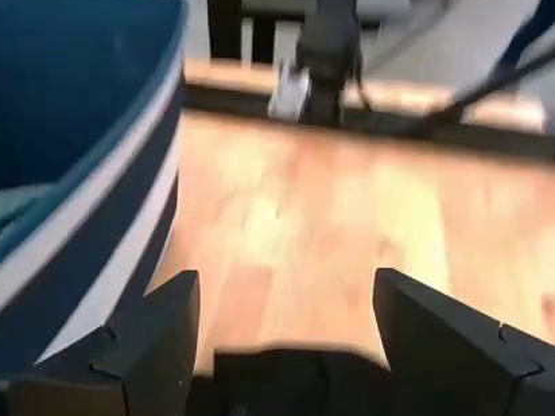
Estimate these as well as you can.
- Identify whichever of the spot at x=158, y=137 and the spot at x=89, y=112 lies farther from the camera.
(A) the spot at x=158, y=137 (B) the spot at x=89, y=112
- (B) the spot at x=89, y=112
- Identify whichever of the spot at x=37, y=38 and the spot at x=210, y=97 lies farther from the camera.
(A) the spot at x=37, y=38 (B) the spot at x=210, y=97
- (B) the spot at x=210, y=97
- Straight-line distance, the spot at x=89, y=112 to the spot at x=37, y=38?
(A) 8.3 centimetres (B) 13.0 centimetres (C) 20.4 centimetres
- (A) 8.3 centimetres
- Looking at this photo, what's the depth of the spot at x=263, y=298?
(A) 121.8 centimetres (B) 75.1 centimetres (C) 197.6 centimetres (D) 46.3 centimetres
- (D) 46.3 centimetres
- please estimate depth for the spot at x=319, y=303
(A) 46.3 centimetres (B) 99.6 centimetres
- (A) 46.3 centimetres
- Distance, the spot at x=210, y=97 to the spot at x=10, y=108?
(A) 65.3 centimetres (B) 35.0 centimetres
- (B) 35.0 centimetres
